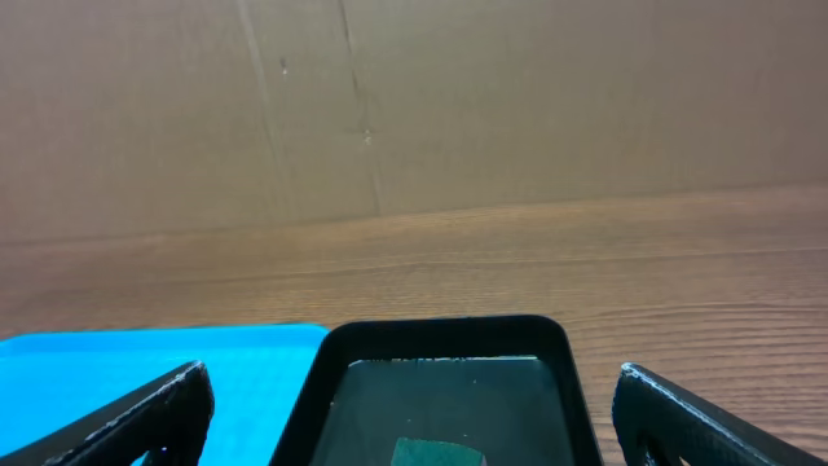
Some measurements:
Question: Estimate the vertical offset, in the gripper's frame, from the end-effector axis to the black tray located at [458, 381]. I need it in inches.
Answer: Move 6.8 in down.

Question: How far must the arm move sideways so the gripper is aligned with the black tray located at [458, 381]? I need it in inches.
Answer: It comes to 1.4 in right.

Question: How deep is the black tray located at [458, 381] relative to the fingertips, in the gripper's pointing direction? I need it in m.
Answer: Roughly 0.179 m.

